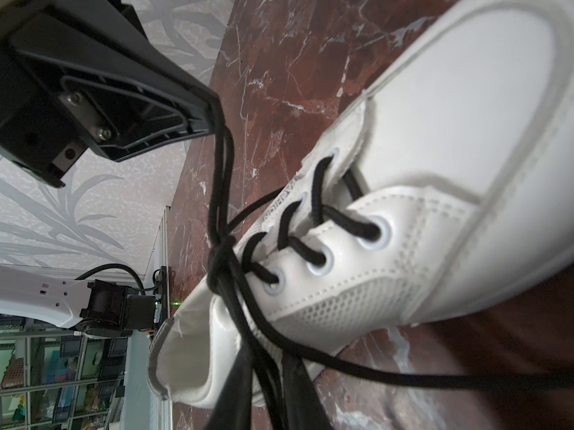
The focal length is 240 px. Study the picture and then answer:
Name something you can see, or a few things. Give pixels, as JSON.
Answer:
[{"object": "lace", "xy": [413, 379]}]

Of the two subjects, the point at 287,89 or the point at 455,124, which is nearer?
the point at 455,124

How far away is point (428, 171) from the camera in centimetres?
6.9

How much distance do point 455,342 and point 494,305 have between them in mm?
19

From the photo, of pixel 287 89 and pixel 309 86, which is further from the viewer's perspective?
pixel 287 89

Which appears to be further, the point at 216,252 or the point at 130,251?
the point at 130,251

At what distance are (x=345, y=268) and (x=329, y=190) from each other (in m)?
0.028

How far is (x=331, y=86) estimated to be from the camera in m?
0.188

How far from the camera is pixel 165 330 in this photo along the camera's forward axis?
5.79 inches

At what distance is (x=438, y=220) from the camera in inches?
2.50

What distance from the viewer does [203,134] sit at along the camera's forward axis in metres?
0.116

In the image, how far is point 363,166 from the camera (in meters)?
0.085

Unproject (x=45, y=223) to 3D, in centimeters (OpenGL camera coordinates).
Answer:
(-65.9, -2.1, -60.2)

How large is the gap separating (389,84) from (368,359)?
0.117m

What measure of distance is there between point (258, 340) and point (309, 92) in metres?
0.190

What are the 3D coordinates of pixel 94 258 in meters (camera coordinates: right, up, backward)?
(-0.612, -0.128, -0.713)

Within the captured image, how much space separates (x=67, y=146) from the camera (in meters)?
0.128

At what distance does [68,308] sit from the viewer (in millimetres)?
357
